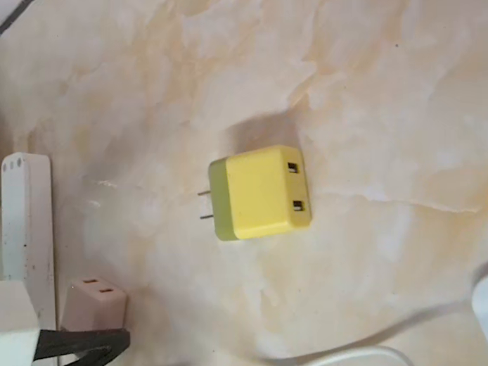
From which side of the photo should a sideways-moving cover start so that the pink adapter stays visible longer than the yellow charger, left or right?
A: left
B: right
B

If this photo were converted to a disparity image with closer points shown lighter, which would be lighter, the yellow charger or the white power strip?
A: the yellow charger
B: the white power strip
A

Scanning the picture left to right like English text, which would you reach first, the yellow charger or the pink adapter?
A: the yellow charger
B: the pink adapter
B

Would the white power strip lead if the white power strip and the yellow charger got reeled in toward the camera together?
A: yes
B: no
B

